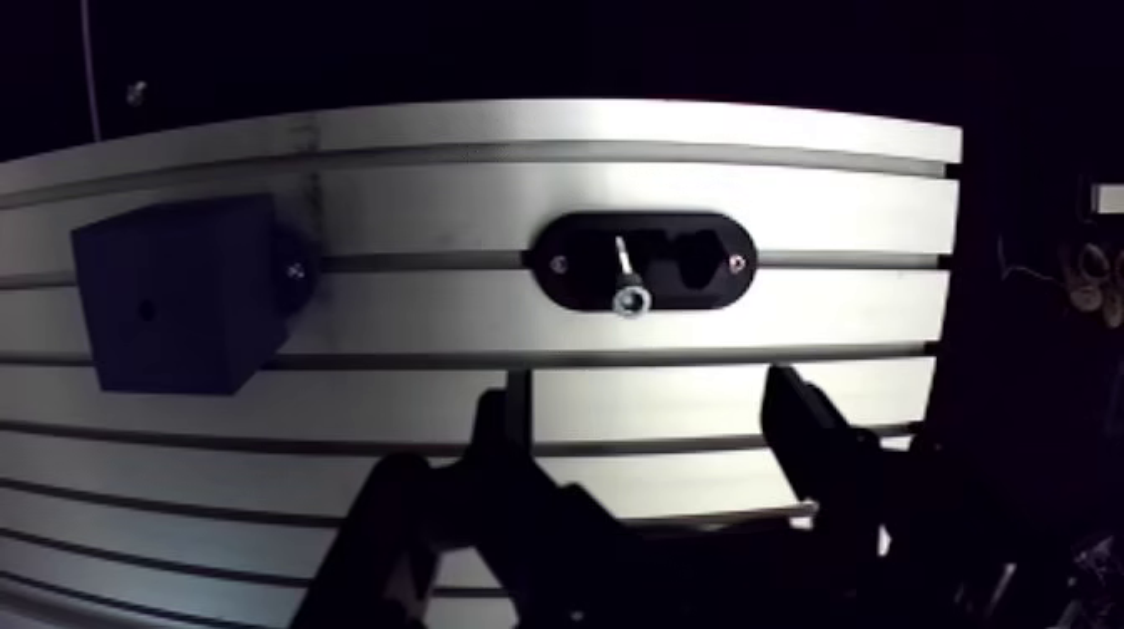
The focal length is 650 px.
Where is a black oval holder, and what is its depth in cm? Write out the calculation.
Location: (668, 296)
Edge pixels: (524, 261), (758, 261)
Size in pixels = 758 - 524 = 234 px
Physical size ~ 10.9 cm
Distance = focal length * physical size / size in pixels = 650 * 10.9 / 234 = 30.3 cm
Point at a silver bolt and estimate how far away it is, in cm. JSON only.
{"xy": [631, 301], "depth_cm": 25.1}
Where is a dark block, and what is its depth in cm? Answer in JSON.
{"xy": [178, 313], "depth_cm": 23.2}
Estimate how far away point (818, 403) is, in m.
0.147
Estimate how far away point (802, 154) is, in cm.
29.0
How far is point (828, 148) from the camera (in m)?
0.281
